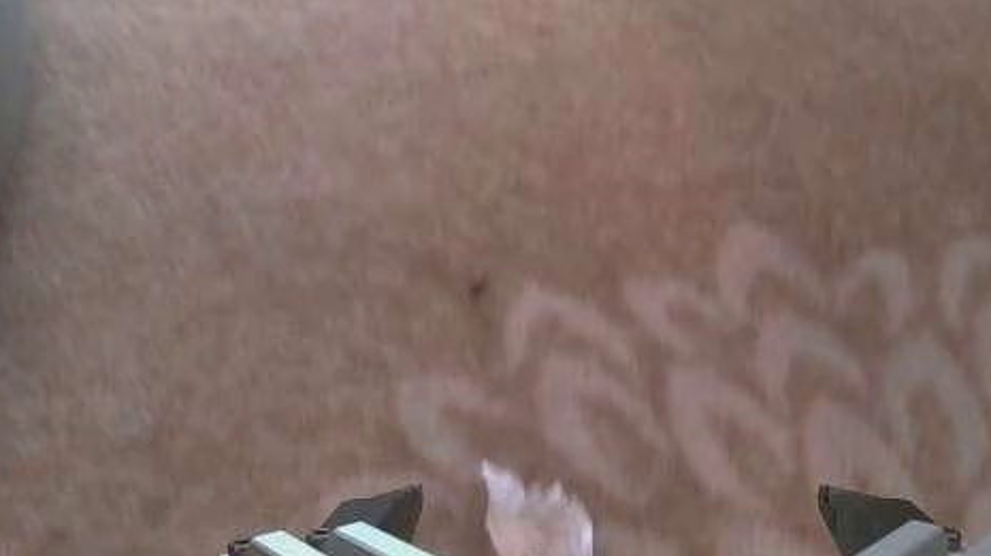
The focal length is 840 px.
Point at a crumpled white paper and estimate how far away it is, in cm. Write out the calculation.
Location: (533, 520)
Opposite edges: (484, 516), (591, 516)
Span in the image = 591 - 484 = 107 px
True span ≈ 3.5 cm
Distance = focal length · true span / span in the image = 840 · 3.5 / 107 = 27.5 cm
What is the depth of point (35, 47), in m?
0.41
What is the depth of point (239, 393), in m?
0.29
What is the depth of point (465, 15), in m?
0.45
